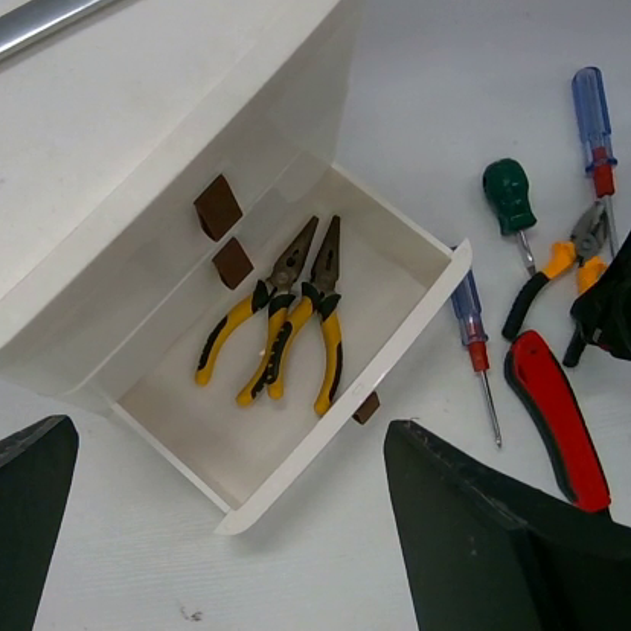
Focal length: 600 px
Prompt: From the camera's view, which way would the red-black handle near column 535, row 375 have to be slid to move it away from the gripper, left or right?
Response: right

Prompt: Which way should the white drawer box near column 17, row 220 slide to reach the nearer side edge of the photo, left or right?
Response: left

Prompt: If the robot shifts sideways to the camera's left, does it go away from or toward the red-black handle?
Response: away from

